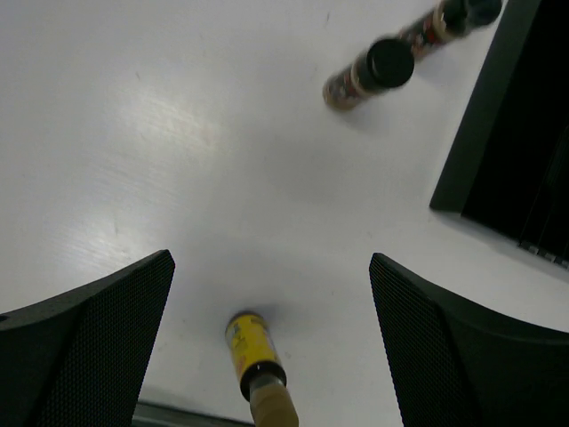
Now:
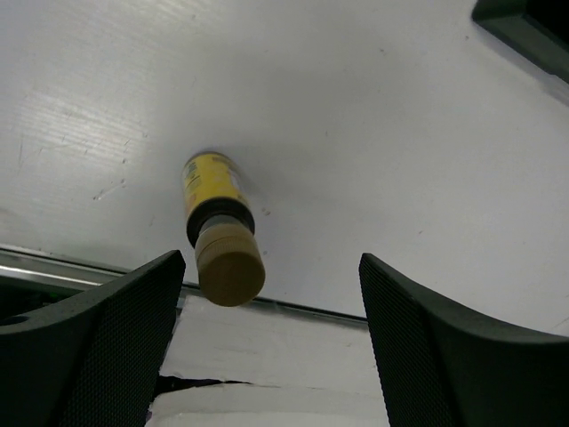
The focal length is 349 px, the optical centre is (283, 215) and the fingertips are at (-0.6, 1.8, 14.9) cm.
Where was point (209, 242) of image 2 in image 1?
[260, 401]
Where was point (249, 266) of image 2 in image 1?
[288, 418]
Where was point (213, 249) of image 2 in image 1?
[264, 407]
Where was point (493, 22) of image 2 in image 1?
[446, 212]
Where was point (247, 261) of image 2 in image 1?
[287, 415]
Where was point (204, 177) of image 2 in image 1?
[249, 340]
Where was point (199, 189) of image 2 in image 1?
[247, 351]
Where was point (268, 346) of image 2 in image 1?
out of view
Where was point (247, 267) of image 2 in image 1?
[286, 418]
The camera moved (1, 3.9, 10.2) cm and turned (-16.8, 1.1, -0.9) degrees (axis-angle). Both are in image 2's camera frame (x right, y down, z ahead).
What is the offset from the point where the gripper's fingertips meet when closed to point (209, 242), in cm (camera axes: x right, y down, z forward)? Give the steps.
Match in image 1: (260, 401)
Lens distortion: small
Corrected for the turn = (260, 401) rotated by (16.8, -1.1, 0.9) degrees = (254, 284)
Parallax in x = 254 - 209 = 45 px
Pixels from centre = 254 - 283 = -29 px
Depth = (focal length · move right - pixels from centre · move ahead) / parallax = (349 · 1 - (-29) · 10.2) / 45 = (349 - (-295.8)) / 45 = 644.8 / 45 = 14.3 cm
Right of the camera = (x - centre x) · depth / focal length = (209 - 283) · 14.3 / 349 = -3.0 cm
Down from the camera = (y - centre y) · depth / focal length = (242 - 215) · 14.3 / 349 = 1.1 cm
Offset = (right, down, depth) - fingertips = (-3.0, 1.1, 14.3) - (-0.6, 1.8, 14.9) = (-2.4, -0.7, -0.6) cm
Between the fingers? maybe
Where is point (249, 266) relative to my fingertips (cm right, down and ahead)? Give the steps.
Match in image 1: (288, 418)
Lens distortion: small, but the shift is too small to rely on once the turn is undone
Estimated depth ≈ 14.2 cm
Right of the camera = (x - centre x) · depth / focal length = (249 - 283) · 14.2 / 349 = -1.4 cm
Down from the camera = (y - centre y) · depth / focal length = (266 - 215) · 14.2 / 349 = 2.1 cm
Offset = (right, down, depth) - fingertips = (-1.4, 2.1, 14.2) - (-0.6, 1.8, 14.9) = (-0.8, 0.3, -0.7) cm
Between the fingers? yes
